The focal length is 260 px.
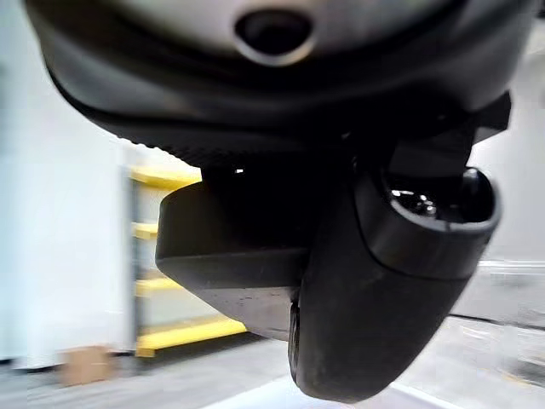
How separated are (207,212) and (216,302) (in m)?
0.043

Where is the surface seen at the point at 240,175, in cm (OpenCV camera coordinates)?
(-1.5, -1.3, 8.5)

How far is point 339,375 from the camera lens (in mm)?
81

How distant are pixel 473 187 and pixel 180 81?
0.068 m

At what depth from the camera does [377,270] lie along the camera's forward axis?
6.1cm

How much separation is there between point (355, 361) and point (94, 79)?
3.68 inches

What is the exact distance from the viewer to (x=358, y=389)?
8.3 centimetres

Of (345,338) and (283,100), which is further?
(345,338)

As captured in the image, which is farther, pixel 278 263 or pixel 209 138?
pixel 278 263

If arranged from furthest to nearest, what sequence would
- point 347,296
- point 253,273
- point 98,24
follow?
point 253,273 → point 347,296 → point 98,24

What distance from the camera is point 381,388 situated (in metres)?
0.082

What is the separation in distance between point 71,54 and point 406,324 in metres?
0.091

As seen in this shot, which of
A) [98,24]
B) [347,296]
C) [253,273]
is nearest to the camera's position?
[98,24]

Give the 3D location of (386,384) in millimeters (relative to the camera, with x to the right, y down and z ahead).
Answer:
(32, 53, 80)

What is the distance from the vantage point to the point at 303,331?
0.270 ft

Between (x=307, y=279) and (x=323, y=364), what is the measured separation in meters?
0.028

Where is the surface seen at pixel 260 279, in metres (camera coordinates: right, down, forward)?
(-0.009, 0.023, 0.088)

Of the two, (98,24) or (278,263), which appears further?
(278,263)

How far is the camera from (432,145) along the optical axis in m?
0.057

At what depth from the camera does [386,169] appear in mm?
59

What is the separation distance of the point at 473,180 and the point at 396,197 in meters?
0.020

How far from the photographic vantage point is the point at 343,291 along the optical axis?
0.220 ft

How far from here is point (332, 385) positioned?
0.085m
